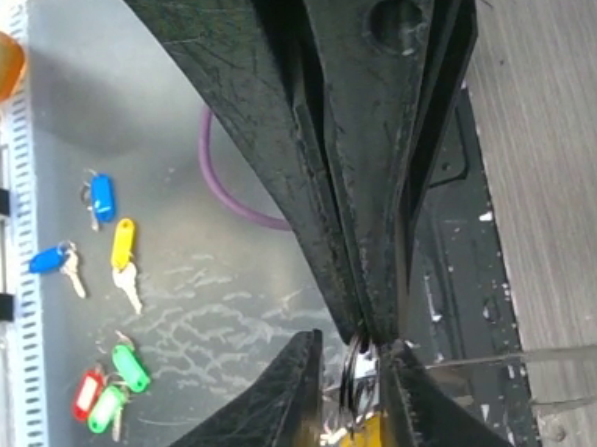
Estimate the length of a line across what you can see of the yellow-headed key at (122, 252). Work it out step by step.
Real size ≈ 4.8 cm
Endpoints: (120, 271), (126, 219)
Size in pixels = √((126 − 120)² + (271 − 219)²) = 52 px
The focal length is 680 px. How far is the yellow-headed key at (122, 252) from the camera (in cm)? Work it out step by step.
Distance from the camera = focal length × real size ÷ size in pixels = 680 × 4.8 ÷ 52 = 62.8 cm
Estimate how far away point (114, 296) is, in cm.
63.3
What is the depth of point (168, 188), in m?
0.624
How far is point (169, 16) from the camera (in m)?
0.097
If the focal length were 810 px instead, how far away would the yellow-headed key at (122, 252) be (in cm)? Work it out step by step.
Distance from the camera = focal length × real size ÷ size in pixels = 810 × 4.8 ÷ 52 = 74.8 cm
